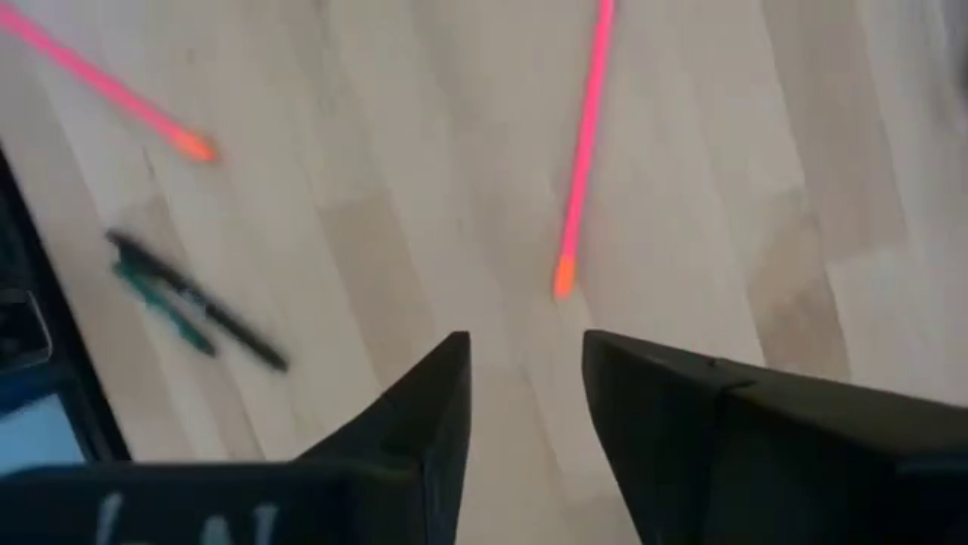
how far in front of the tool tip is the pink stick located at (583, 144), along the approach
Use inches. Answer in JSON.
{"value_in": 7.7}
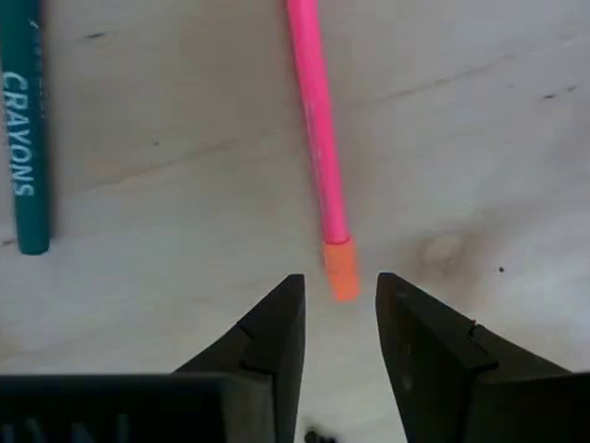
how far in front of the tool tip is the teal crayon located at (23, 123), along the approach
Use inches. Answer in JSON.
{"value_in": 0.2}
